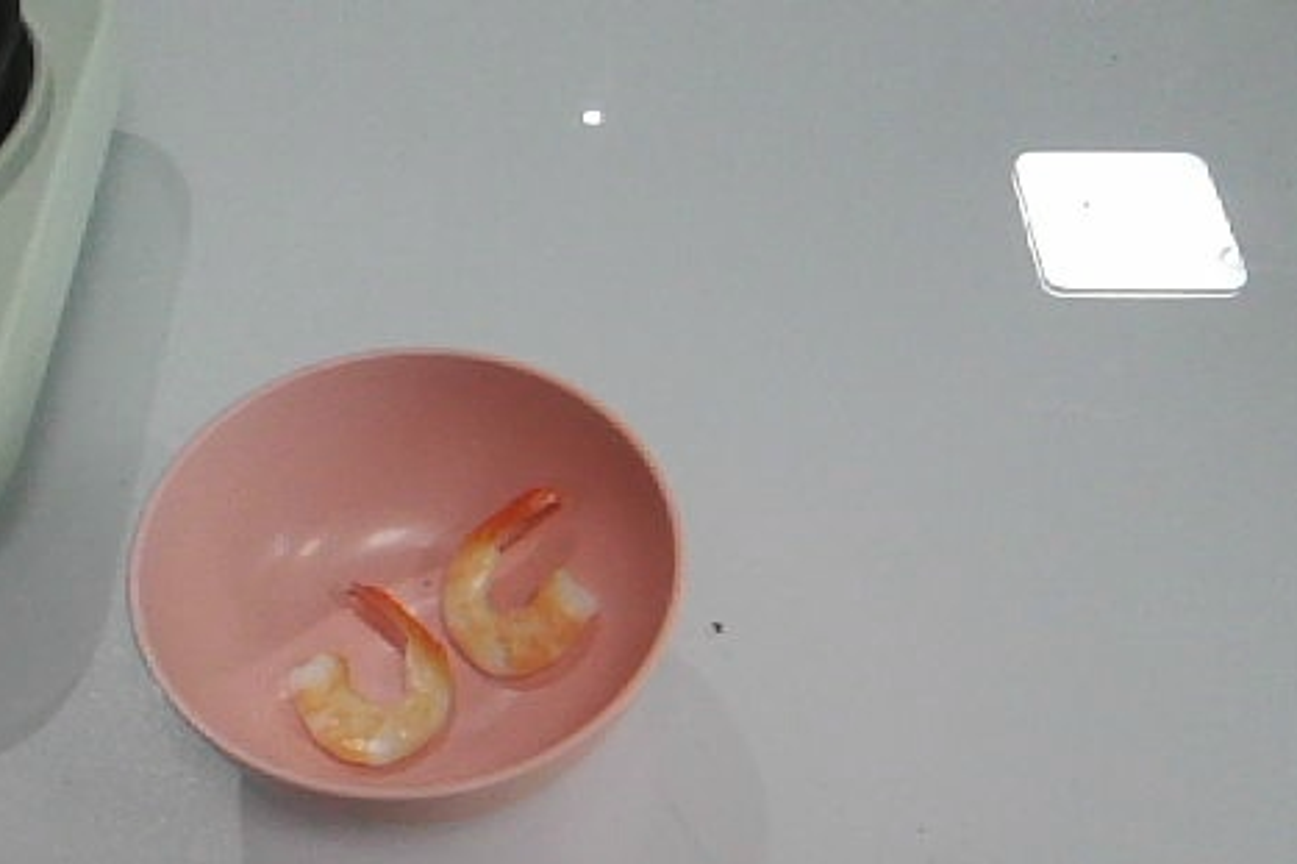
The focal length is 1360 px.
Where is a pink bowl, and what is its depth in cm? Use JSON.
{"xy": [354, 470], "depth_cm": 37.8}
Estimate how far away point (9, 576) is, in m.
0.403
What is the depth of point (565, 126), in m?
0.511
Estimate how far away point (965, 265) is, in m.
0.468
